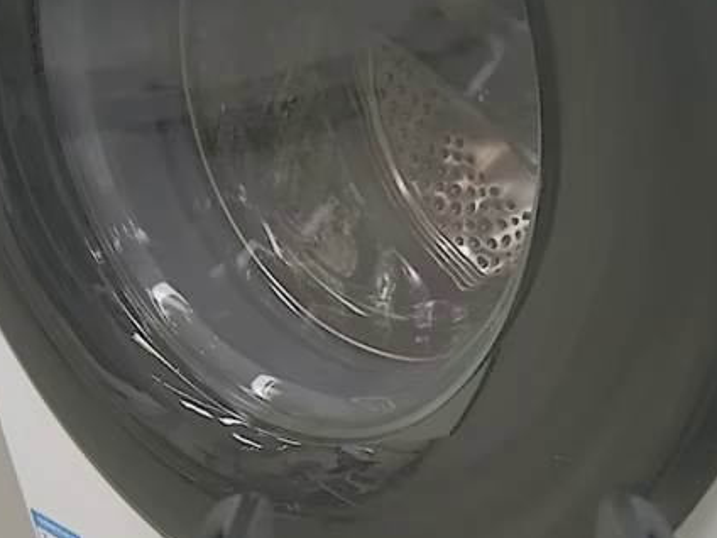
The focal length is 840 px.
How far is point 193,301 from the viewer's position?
49.2cm

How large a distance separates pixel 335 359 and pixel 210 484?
0.317 feet

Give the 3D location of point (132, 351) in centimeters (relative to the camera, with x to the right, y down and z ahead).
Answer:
(-13.0, 4.8, 48.5)

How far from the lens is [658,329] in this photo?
273 millimetres

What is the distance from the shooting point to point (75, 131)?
48.3 cm

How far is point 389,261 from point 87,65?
0.621 feet

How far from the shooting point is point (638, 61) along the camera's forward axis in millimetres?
258

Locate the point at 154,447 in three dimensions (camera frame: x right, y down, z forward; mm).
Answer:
(-117, 101, 471)

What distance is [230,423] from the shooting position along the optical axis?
458mm

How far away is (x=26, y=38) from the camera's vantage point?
1.500 feet

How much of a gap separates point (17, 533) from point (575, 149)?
31.61 inches

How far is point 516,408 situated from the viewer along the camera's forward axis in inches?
12.56

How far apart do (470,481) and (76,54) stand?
0.980 feet

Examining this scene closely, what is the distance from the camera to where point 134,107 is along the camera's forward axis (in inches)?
18.72

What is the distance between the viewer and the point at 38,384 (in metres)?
0.513

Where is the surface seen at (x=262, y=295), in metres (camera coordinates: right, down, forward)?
(-0.054, 0.016, 0.478)
